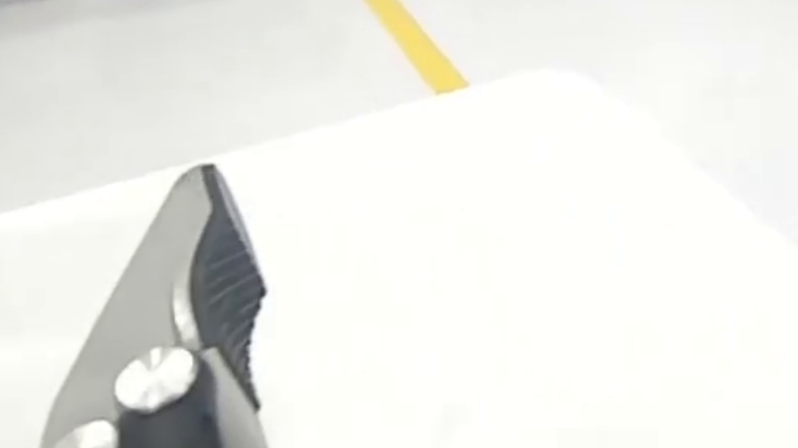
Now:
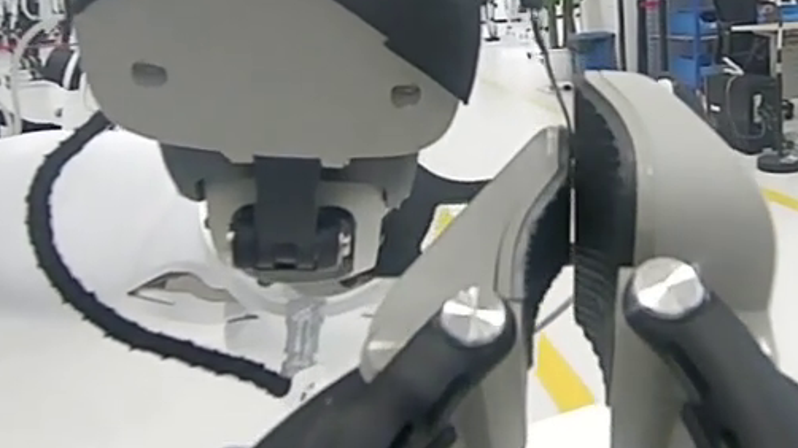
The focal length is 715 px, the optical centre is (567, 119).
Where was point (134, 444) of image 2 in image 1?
[22, 145]
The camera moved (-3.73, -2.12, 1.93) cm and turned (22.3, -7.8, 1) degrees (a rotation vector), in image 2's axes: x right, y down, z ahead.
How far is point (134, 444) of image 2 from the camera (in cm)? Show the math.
In image 1: (22, 145)
Lens distortion: small
Without the rotation = (22, 145) rotated by (-22.3, 7.8, -1) degrees = (124, 436)
Parallax in x = 124 - 134 = -10 px
Pixels from centre = 124 - 567 = -443 px
Depth = (focal length · move right - pixels from centre · move ahead) / parallax = (715 · (-3.73) - (-443) · 1.93) / (-10) = (-2666.95 - (-854.99)) / (-10) = -1811.96 / (-10) = 181.2 cm
